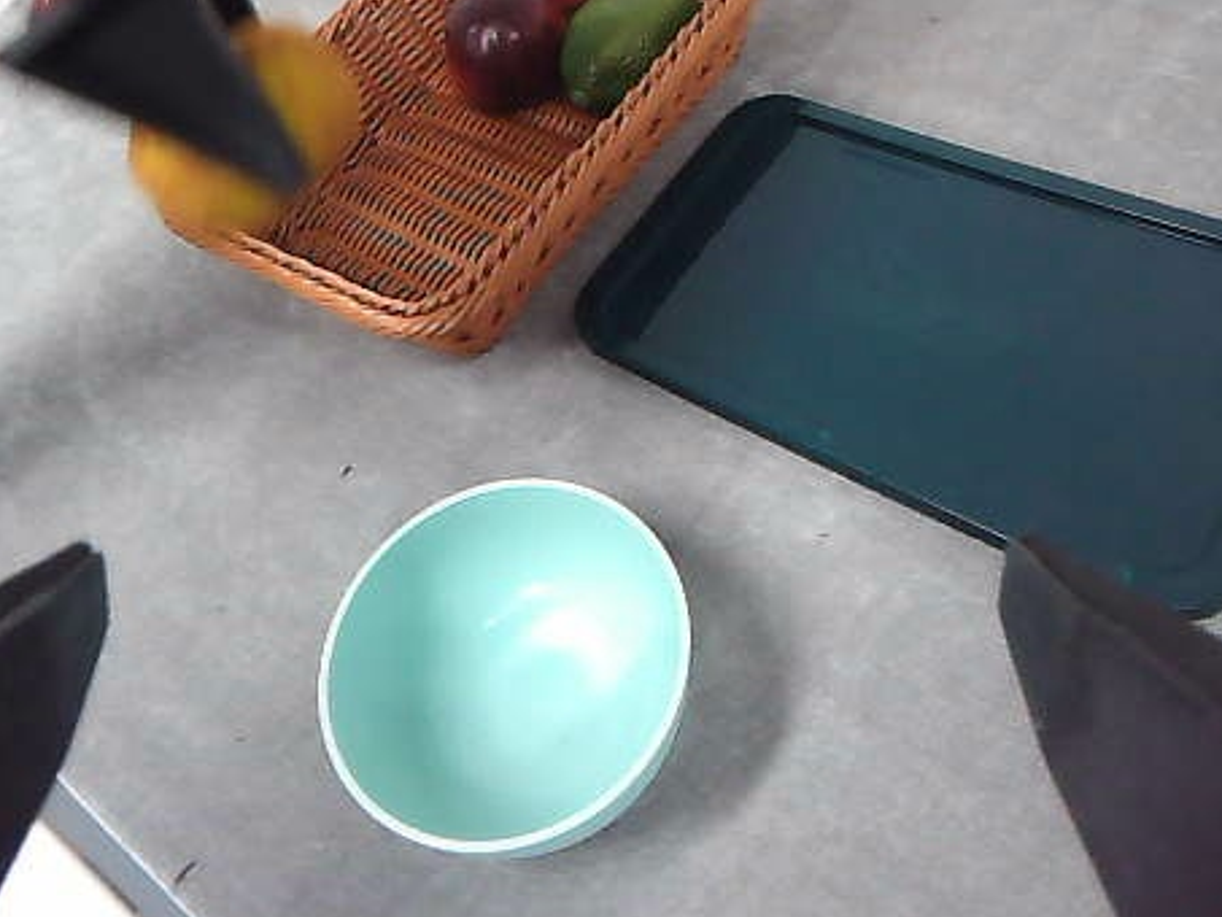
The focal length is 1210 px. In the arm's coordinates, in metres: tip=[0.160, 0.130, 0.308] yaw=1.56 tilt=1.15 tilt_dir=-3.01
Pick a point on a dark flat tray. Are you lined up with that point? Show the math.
Dark flat tray: pixel (972, 341)
Where the gripper would land if lowered vertically: below the image
Gap right in the image ≈ 0.083 m
Gap up in the image ≈ 0.246 m
Image right, in the arm's axes = (cos(yaw), sin(yaw)) = (cos(1.56), sin(1.56)) = (0.011, 1.000)
Image up, in the arm's axes = (-sin(yaw), cos(yaw)) = (-1.000, 0.011)
Move = gap right × image right + gap up × image up = 0.083 × (0.011, 1.000) + 0.246 × (-1.000, 0.011) = (-0.245, 0.086) m
Goal = tip + move = (0.160, 0.130) + (-0.245, 0.086) = (-0.085, 0.216) m
Distance to move = √((-0.245)² + 0.086²) = 0.260 m
Lined up (within 0.02 m)? 0.260 ≥ 0.02, so no
